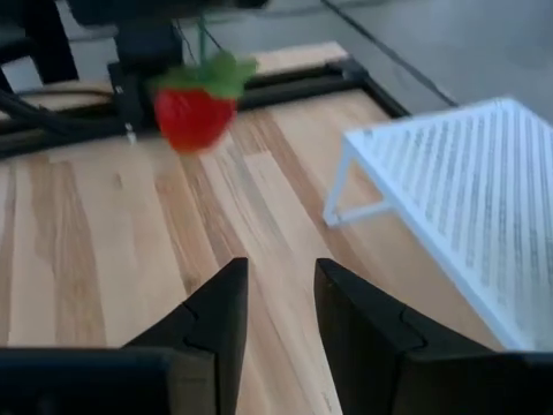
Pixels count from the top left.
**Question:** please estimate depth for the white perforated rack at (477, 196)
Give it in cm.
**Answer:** Seen from the camera, the white perforated rack at (477, 196) lies at a depth of 33.6cm.

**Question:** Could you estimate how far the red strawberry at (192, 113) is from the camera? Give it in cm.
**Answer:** The range from the camera to the red strawberry at (192, 113) is 10.6cm.

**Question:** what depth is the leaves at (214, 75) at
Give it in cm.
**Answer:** In camera coordinates, the leaves at (214, 75) has a depth of 10.6cm.

